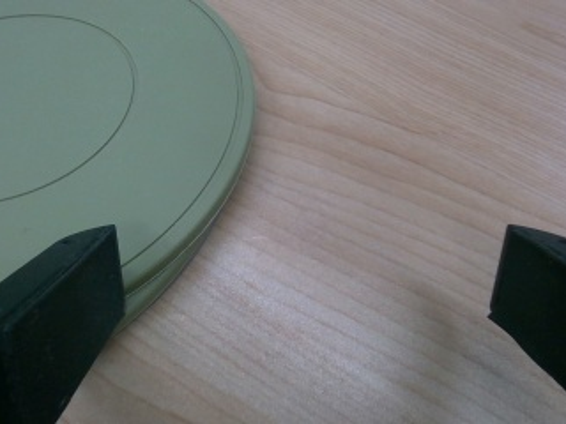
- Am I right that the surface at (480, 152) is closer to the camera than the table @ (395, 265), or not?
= Nope
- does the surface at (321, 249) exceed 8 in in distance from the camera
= Nope
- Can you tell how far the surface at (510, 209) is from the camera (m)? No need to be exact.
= 0.13
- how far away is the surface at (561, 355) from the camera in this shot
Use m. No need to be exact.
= 0.07
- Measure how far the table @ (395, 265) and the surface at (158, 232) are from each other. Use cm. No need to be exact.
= 7
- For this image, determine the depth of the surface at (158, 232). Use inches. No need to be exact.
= 4
